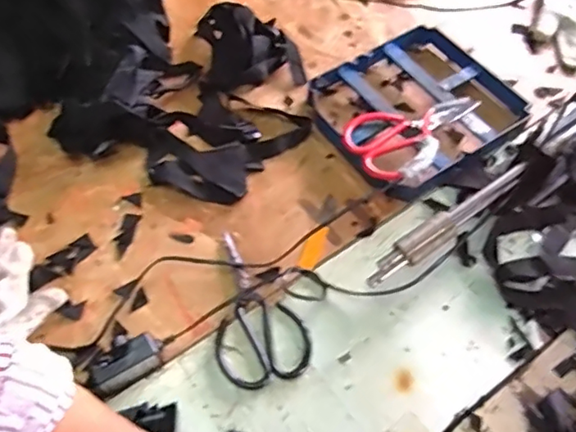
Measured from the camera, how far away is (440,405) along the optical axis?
0.610 metres

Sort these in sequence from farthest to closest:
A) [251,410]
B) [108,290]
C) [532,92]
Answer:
[532,92] > [108,290] > [251,410]

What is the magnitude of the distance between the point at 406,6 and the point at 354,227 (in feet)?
1.434

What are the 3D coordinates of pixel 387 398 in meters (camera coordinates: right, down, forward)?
(0.105, 0.191, 0.612)

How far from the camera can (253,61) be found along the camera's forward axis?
2.654 feet

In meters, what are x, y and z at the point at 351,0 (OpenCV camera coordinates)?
(0.108, -0.369, 0.959)

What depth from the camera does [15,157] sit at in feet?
2.437

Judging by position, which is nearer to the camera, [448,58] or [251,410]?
[251,410]

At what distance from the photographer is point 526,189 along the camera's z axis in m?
0.718

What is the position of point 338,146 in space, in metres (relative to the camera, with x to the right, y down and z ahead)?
(0.069, -0.094, 0.773)

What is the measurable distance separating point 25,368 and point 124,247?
1.061ft

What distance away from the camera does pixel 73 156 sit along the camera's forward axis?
2.490 feet

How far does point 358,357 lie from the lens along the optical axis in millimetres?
632

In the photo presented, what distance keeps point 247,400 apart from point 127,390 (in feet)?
0.409

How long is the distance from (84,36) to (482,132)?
0.557 metres

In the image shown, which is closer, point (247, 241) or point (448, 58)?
point (247, 241)

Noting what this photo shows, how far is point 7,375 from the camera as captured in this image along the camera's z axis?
0.365 m

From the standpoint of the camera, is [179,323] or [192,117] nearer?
[179,323]

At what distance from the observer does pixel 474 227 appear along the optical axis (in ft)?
2.278

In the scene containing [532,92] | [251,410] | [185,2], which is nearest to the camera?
[251,410]

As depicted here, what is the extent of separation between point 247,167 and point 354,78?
21.1 centimetres

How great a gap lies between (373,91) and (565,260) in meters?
0.336

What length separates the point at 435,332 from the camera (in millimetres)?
653
